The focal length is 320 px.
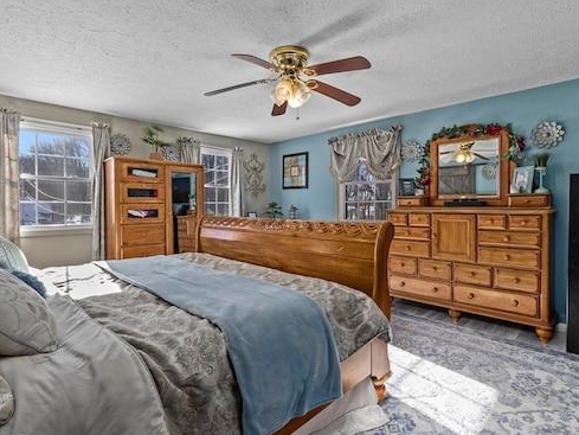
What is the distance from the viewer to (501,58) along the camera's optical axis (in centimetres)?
257

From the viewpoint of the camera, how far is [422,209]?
359 centimetres

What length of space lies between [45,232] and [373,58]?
13.0ft

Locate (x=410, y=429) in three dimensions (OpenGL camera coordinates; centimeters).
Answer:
(69, -120, -185)

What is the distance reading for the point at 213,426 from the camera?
3.80 ft

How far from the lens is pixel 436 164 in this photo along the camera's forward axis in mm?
3879

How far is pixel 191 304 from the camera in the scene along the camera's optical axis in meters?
1.54

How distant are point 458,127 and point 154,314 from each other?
3.74 m

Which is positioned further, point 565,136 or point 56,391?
point 565,136

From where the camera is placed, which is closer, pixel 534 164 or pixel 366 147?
pixel 534 164

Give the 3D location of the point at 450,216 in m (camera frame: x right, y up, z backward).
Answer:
(1.71, 0.02, -3.40)

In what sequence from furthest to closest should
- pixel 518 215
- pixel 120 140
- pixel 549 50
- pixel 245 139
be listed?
1. pixel 245 139
2. pixel 120 140
3. pixel 518 215
4. pixel 549 50

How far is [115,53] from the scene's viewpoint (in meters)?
2.46

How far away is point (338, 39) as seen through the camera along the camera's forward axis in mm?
2244

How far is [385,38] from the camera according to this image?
225cm

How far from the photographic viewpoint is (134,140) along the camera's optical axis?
171 inches

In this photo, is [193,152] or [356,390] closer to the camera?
[356,390]

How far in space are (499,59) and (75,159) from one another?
15.2ft

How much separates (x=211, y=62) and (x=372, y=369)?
100 inches

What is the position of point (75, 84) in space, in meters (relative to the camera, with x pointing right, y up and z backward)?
(-2.06, 1.28, -3.06)

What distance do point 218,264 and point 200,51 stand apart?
164 cm

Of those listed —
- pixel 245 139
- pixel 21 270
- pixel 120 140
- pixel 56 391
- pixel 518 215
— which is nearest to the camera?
pixel 56 391

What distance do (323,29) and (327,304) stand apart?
5.77 feet
